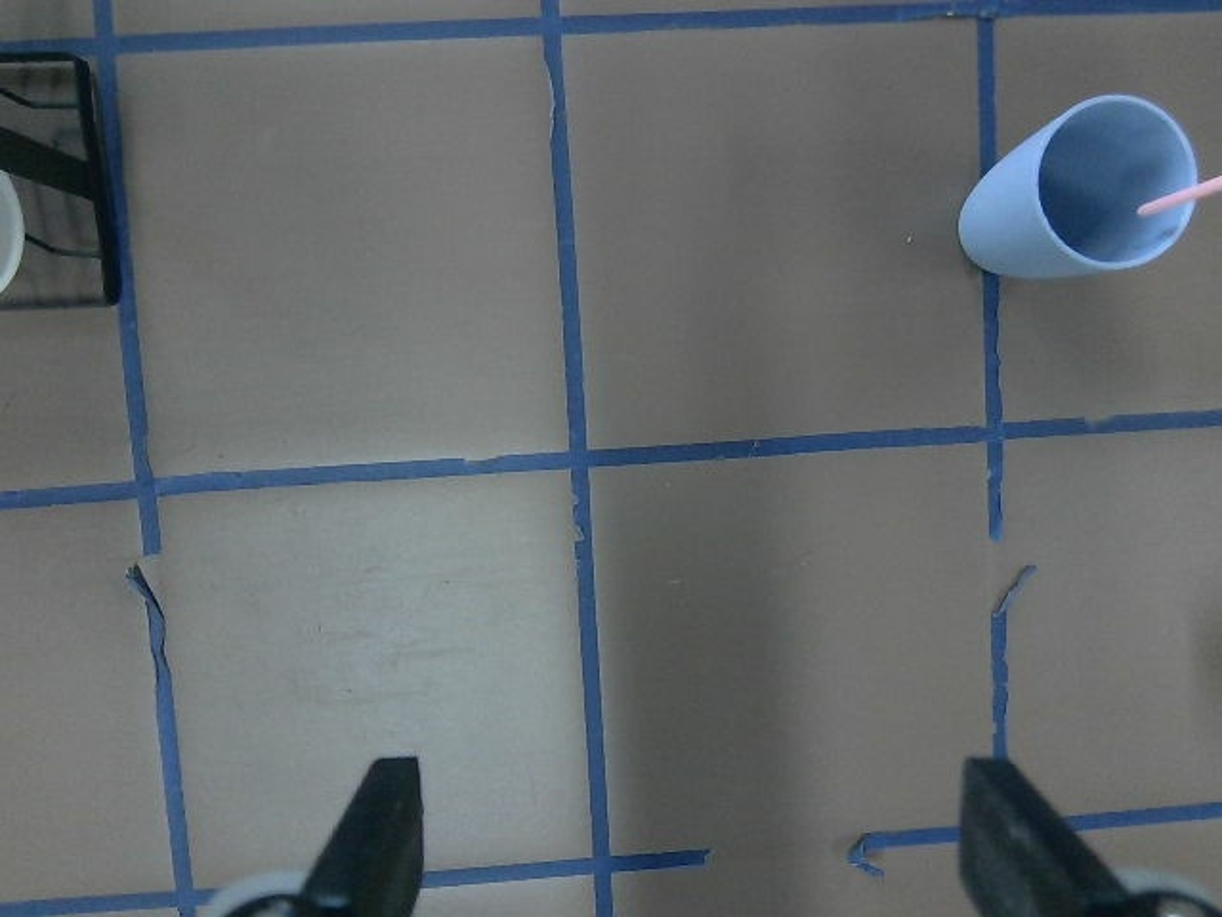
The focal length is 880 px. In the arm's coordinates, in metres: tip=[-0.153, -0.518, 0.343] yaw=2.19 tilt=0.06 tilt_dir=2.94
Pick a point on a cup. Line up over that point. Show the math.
Cup: pixel (1083, 218)
Going straight down, the gripper lands at: (611, 524)
Gap right in the picture ~ 0.253 m
Gap up in the picture ~ 0.164 m
Picture right, in the arm's axes = (cos(yaw), sin(yaw)) = (cos(2.19), sin(2.19)) = (-0.580, 0.814)
Picture up, in the arm's axes = (-sin(yaw), cos(yaw)) = (-0.814, -0.580)
Move = gap right * picture right + gap up * picture up = 0.253 * (-0.580, 0.814) + 0.164 * (-0.814, -0.580) = (-0.280, 0.111) m
New position = tip + move = (-0.153, -0.518) + (-0.280, 0.111) = (-0.433, -0.407) m
Distance to move = sqrt((-0.280)**2 + 0.111**2) = 0.301 m
Lined up to begin with (within 0.02 m)? 0.301 >= 0.02, so no
